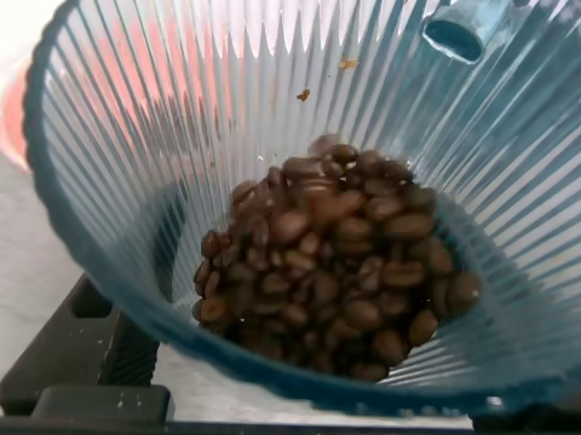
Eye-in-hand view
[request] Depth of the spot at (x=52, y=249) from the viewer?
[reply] About 11.4 in
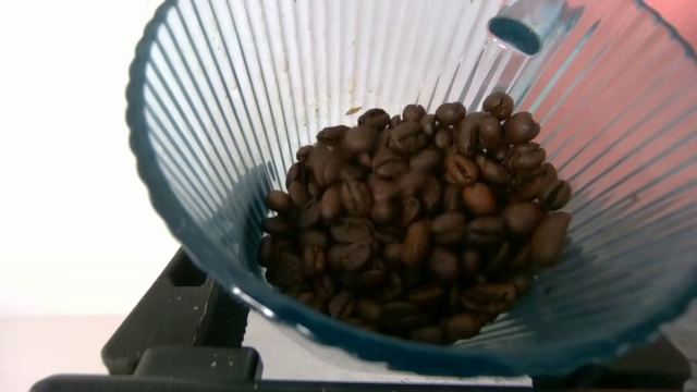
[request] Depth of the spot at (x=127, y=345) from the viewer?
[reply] About 2.7 in
